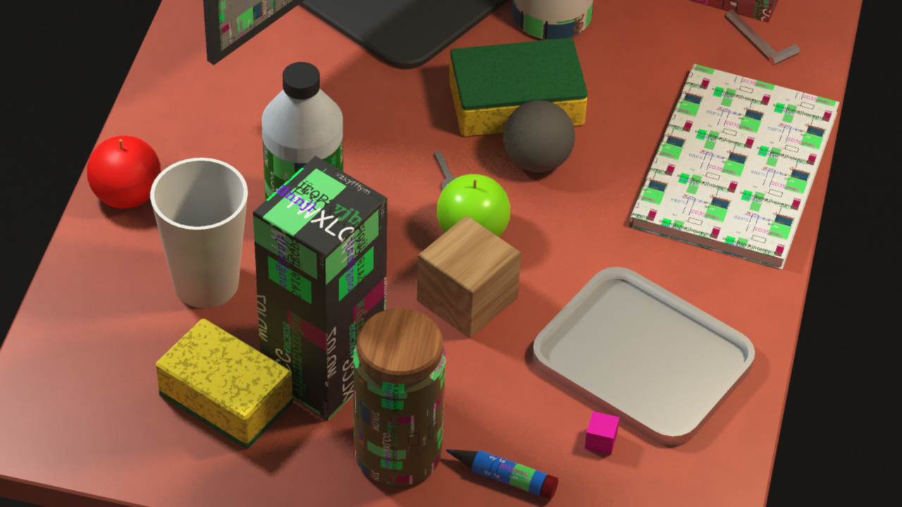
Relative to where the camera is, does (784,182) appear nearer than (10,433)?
No

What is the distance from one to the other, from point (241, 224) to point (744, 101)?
1.611ft

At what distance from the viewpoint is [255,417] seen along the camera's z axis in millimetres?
1922

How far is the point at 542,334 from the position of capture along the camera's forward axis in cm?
200.8

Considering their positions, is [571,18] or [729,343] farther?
[571,18]

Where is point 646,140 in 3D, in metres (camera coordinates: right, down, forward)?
(0.172, -0.100, 2.171)

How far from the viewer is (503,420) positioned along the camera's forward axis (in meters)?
1.965

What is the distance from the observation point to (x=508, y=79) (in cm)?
215.9

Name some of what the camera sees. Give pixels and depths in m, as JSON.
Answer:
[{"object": "sponge", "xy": [514, 82], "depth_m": 2.157}, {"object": "jar", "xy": [398, 396], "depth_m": 1.828}]

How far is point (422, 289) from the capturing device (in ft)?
6.647

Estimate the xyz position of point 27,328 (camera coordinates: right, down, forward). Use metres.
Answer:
(-0.346, 0.061, 2.014)

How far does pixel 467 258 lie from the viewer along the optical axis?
199.7 centimetres

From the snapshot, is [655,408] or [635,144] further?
[635,144]

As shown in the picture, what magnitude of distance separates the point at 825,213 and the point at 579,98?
1.237 metres

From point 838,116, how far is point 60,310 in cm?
70.8

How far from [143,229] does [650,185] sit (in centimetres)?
43.4

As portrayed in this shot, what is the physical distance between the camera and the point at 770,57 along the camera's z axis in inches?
87.94

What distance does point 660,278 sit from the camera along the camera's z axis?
206.7cm
